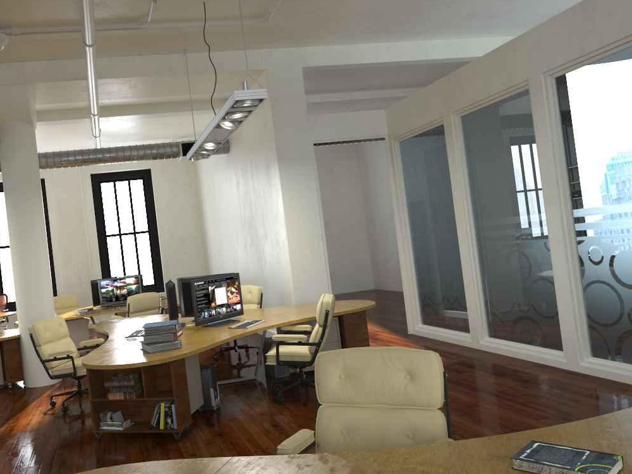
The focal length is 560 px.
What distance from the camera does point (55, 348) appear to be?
601cm

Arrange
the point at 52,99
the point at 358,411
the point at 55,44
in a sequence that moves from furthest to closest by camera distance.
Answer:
the point at 52,99 → the point at 55,44 → the point at 358,411

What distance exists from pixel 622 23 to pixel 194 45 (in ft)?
15.9

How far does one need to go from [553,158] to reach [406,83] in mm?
6112

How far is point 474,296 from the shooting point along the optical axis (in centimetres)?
743

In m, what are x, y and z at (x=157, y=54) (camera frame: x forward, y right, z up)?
(7.65, -2.21, 2.58)

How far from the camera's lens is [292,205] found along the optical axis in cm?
828

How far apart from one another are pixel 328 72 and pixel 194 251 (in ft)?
21.4

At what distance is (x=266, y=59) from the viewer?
8.23m

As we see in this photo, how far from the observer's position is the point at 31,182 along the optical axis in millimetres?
7249

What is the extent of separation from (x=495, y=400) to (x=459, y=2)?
517cm

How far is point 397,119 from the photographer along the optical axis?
8.58m

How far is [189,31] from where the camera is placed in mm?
7087

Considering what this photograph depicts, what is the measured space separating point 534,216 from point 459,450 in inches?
184

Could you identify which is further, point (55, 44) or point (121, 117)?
point (121, 117)

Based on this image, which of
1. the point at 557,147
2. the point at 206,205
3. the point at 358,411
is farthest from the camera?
the point at 206,205

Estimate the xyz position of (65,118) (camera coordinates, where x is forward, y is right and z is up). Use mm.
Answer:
(9598, -4532, 2180)

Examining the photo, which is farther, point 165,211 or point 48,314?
point 165,211

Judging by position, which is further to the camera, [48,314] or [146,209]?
[146,209]

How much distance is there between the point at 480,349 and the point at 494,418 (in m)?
2.64

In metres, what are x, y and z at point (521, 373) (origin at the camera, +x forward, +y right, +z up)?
(6.16, 2.01, -1.38)

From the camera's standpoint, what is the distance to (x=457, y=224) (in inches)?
298

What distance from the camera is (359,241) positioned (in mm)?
16269
